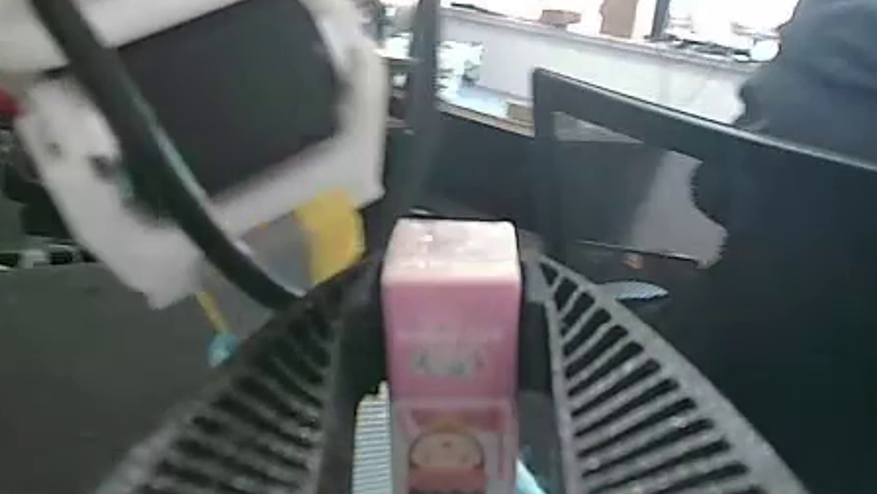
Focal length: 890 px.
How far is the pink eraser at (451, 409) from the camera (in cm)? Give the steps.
True span ~ 1.7 cm
Opposite edges: (390, 409), (517, 409)
Span in pixels = 517 - 390 = 127 px
Distance from the camera = focal length * true span / span in pixels = 890 * 1.7 / 127 = 11.9 cm
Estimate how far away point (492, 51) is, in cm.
325.1
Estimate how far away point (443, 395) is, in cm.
11.9
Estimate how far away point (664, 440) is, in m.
0.089
